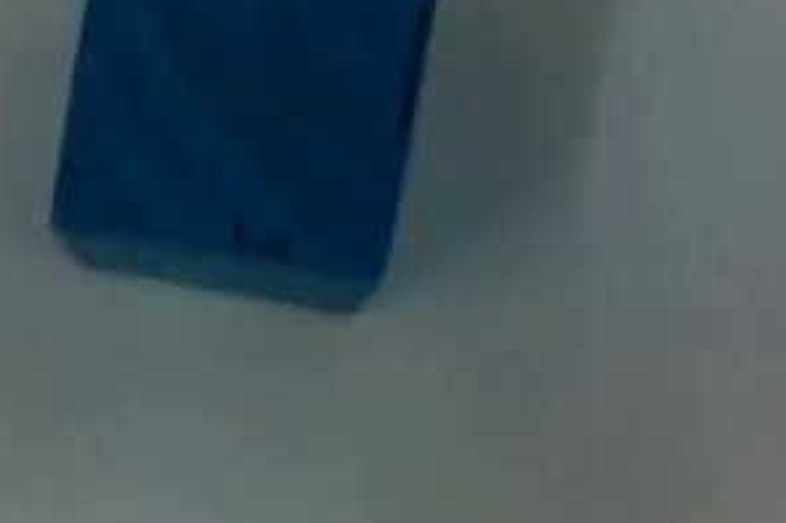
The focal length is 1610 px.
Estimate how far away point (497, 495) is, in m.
0.278
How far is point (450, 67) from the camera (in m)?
0.279
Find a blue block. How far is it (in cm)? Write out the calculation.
Position in the image: (245, 86)
Edges: (72, 59), (412, 121)
Size in the image = √((412 - 72)² + (121 - 59)²) = 346 px
True size ≈ 4.8 cm
Depth = focal length × true size / size in the image = 1610 × 4.8 / 346 = 22.3 cm
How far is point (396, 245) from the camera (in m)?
0.279
